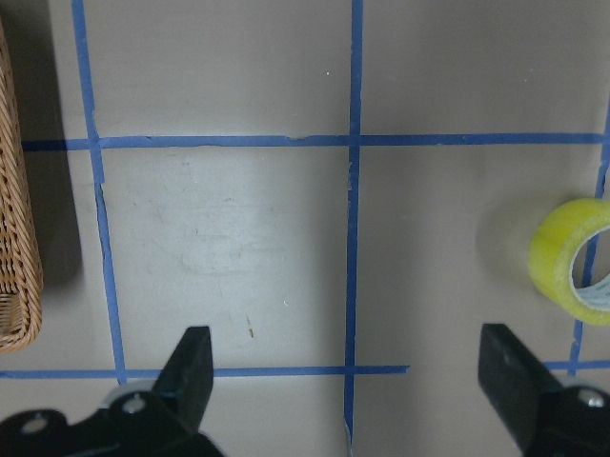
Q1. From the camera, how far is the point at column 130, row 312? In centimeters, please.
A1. Somewhere near 44.7 cm.

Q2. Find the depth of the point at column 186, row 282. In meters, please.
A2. Around 0.440 m.

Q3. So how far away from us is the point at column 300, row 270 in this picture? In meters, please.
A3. Roughly 0.441 m.

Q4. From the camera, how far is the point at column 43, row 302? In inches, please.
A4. 17.4 in from the camera.

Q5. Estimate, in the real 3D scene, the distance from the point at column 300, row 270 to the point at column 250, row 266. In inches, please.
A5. Somewhere around 2.0 in.

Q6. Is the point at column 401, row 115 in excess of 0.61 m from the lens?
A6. no

